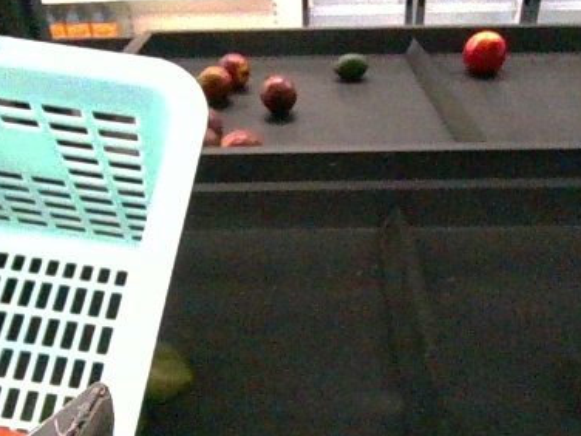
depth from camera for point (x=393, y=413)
608 millimeters
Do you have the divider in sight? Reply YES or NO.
YES
